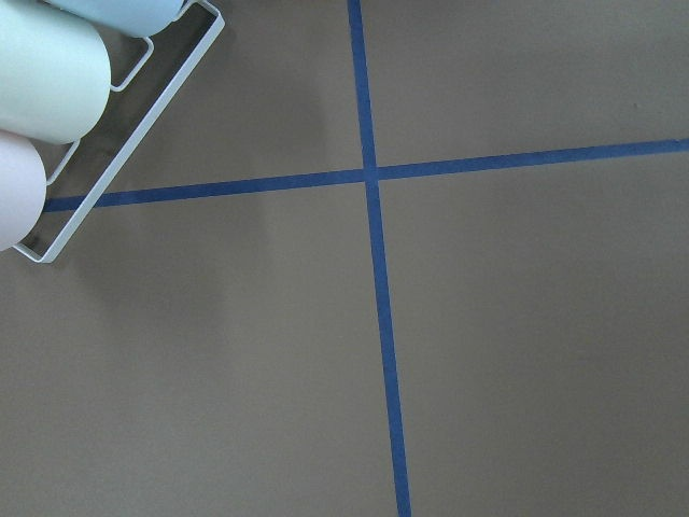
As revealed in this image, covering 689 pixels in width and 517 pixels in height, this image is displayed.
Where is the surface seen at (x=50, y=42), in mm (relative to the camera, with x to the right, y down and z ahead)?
(-153, -114, 259)

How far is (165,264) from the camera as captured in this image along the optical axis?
372mm

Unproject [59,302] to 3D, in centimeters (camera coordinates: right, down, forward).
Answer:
(-21.1, 3.0, 37.0)

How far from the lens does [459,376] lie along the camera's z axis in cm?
37.2

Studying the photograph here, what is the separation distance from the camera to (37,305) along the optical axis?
0.370 m

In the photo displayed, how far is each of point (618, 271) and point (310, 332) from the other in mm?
235

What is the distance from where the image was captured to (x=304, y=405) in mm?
370

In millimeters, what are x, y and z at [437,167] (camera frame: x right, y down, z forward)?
(69, -71, 376)

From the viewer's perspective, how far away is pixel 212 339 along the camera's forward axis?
371 millimetres

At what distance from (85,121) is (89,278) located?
5.18 inches

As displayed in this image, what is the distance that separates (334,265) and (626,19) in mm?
291

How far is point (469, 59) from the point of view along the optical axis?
378mm

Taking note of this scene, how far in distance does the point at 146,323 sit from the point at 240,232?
0.097 metres

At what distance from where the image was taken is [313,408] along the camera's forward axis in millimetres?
370

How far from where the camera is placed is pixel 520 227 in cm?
37.5

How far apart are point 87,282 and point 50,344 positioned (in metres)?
0.053

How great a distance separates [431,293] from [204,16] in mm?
267

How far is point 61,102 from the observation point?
0.273 m
